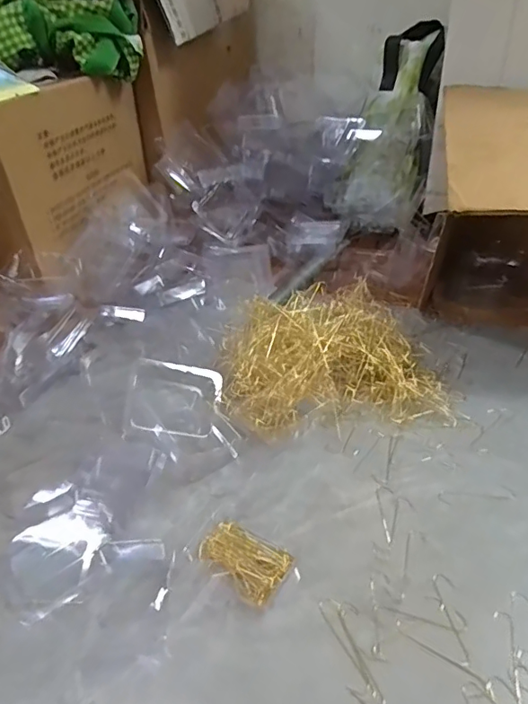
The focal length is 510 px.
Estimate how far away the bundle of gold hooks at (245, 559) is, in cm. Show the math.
Edges: (206, 535), (279, 586)
Real size ~ 6.8 cm
Size in the image = sqrt((279 - 206)**2 + (586 - 535)**2) = 89 px
Depth = focal length * real size / size in the image = 510 * 6.8 / 89 = 39.0 cm
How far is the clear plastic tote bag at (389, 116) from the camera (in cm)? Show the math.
Edges: (438, 20), (359, 231)
Real size ~ 35.7 cm
Size in the image = sqrt((438 - 359)**2 + (231 - 20)**2) = 225 px
Depth = focal length * real size / size in the image = 510 * 35.7 / 225 = 80.9 cm
